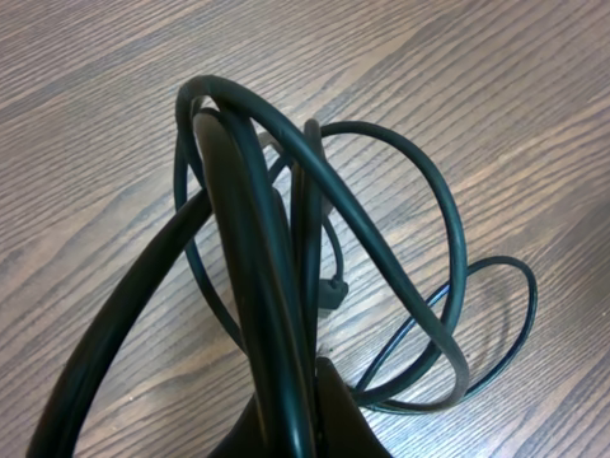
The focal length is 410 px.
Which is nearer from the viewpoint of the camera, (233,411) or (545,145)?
(233,411)

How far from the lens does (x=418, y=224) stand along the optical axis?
30.2 centimetres

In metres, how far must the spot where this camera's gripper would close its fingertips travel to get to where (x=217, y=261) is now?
0.198

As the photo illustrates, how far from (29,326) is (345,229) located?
218mm

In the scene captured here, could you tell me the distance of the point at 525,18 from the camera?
334mm

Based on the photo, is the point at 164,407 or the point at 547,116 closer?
the point at 164,407

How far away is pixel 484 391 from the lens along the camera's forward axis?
29.1cm

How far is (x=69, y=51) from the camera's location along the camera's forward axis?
0.964 feet

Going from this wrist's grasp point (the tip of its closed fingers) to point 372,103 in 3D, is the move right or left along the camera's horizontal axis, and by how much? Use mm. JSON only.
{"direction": "right", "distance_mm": 51}

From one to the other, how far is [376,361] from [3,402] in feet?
0.795

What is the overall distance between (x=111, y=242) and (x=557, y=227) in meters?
0.326

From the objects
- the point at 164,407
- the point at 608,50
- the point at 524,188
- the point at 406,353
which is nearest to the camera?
the point at 164,407

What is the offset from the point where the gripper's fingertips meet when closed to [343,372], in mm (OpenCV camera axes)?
(26, 64, 188)

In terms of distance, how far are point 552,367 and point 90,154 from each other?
1.192 feet

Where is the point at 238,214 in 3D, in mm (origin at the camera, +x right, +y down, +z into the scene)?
(-11, -2, 71)

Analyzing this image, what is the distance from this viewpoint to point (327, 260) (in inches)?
11.49

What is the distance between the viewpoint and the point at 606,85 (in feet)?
1.092

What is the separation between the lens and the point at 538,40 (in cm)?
33.2

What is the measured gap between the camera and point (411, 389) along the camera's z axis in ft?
0.939

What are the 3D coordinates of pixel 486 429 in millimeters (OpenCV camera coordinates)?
(128, 141, 288)

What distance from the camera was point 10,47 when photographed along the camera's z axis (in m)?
0.290

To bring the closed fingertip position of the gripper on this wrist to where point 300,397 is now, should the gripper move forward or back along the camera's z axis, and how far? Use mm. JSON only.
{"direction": "back", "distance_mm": 31}

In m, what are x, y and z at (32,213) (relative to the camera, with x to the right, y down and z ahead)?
(-0.183, -0.011, 0.277)

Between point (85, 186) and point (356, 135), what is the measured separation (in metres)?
0.194

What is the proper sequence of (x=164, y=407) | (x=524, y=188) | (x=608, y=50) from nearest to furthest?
(x=164, y=407)
(x=524, y=188)
(x=608, y=50)

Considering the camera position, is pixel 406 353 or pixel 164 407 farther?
pixel 406 353

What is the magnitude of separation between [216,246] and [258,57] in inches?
5.62
